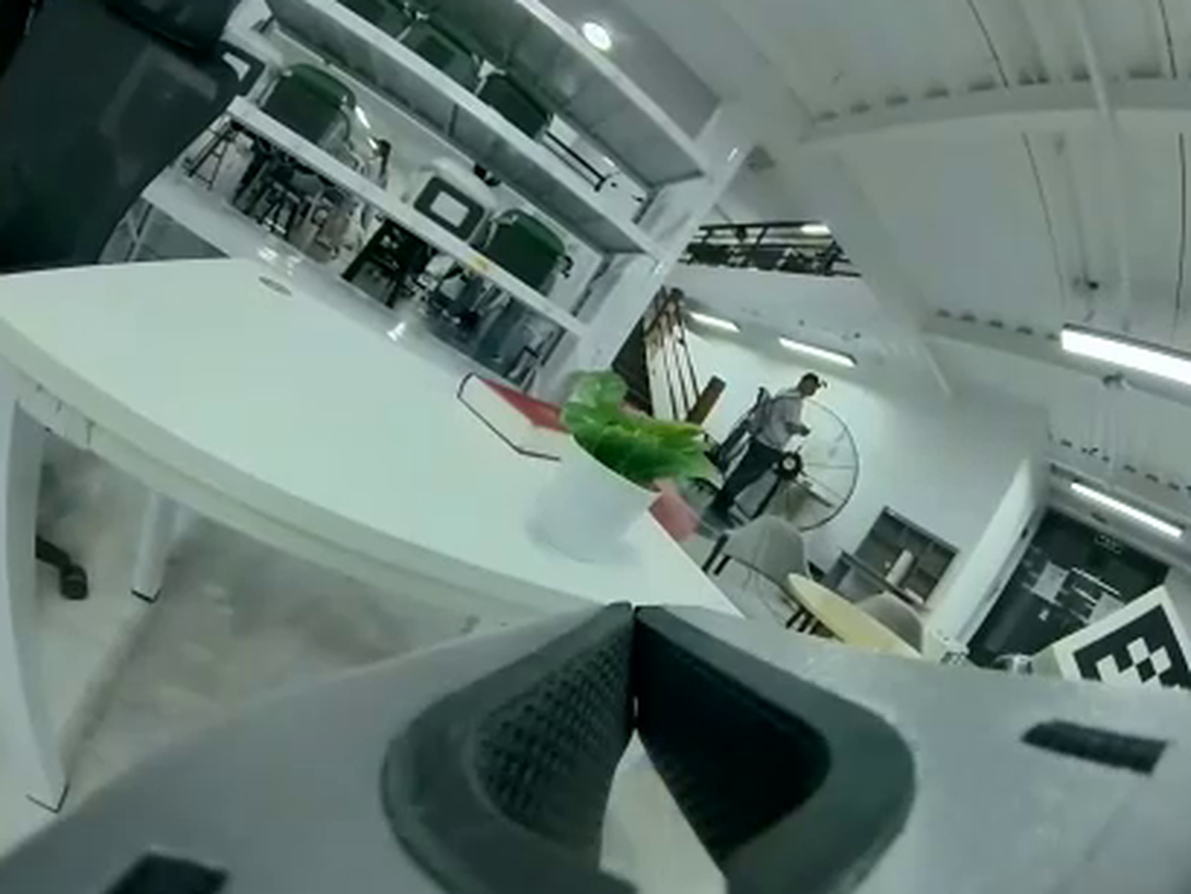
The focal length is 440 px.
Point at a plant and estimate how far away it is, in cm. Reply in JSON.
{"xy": [627, 435], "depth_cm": 40.6}
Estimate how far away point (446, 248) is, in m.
1.34
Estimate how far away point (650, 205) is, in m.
2.11
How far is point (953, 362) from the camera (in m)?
3.75
